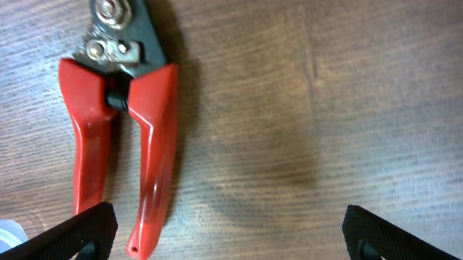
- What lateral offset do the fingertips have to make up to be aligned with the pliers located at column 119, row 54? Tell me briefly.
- It's 44 mm left.
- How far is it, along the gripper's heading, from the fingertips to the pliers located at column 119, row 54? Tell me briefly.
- Something like 26 mm.
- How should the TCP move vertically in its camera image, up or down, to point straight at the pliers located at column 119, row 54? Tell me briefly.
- Up, in the image.
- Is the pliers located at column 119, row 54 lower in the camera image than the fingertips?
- No.
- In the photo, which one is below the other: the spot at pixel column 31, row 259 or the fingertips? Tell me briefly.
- The spot at pixel column 31, row 259 appears below the fingertips in the photo.
